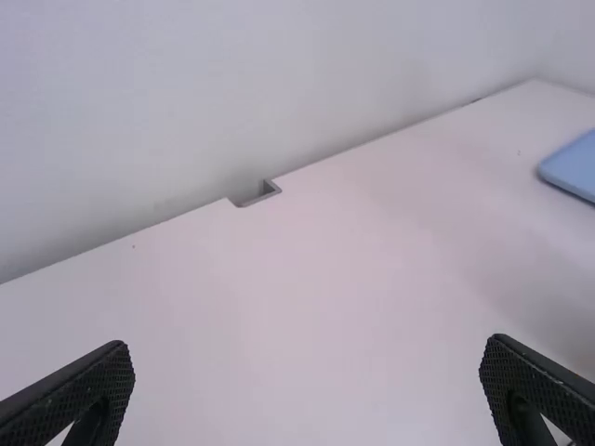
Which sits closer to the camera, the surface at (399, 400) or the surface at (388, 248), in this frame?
Of the two, the surface at (399, 400) and the surface at (388, 248), the one nearest the camera is the surface at (399, 400).
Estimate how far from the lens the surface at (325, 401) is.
The surface at (325, 401) is at a depth of 0.275 m.
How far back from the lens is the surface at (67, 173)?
The image puts the surface at (67, 173) at a depth of 0.349 m.
